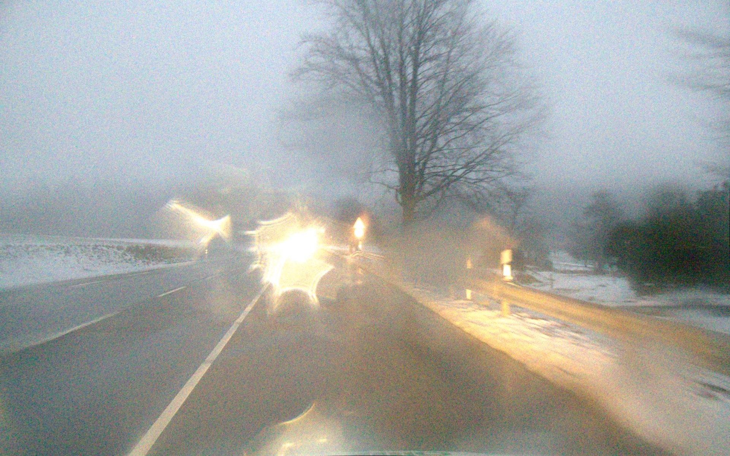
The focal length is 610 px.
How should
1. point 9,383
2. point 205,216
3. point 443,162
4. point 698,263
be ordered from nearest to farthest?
point 9,383 < point 698,263 < point 443,162 < point 205,216

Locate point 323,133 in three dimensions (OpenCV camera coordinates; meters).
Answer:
(-2.03, -3.75, 26.46)

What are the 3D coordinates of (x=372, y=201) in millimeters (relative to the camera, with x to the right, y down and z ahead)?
(146, -1638, 45778)

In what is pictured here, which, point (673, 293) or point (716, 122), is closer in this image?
point (716, 122)

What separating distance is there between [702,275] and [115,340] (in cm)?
1741

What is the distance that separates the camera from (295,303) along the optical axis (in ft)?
46.0

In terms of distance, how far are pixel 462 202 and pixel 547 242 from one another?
20.8 metres

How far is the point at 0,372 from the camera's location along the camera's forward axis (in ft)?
24.0

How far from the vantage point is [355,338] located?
9.25 meters

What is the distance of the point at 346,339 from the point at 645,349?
14.5 feet

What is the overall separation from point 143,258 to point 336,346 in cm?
3564

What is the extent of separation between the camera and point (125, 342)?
9188 millimetres

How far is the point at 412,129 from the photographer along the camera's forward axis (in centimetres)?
2879

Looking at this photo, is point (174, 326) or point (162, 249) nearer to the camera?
point (174, 326)

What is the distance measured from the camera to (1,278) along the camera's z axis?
84.3 ft

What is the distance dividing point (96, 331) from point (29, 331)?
3.92ft

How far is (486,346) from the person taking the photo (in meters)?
8.72

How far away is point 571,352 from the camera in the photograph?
7364mm

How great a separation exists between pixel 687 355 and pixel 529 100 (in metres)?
23.7

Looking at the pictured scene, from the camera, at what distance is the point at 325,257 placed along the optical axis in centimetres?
4562

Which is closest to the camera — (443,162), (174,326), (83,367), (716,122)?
(716,122)

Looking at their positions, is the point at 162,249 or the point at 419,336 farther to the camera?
the point at 162,249

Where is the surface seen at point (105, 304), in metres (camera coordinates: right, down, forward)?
(-6.23, 1.79, 14.37)
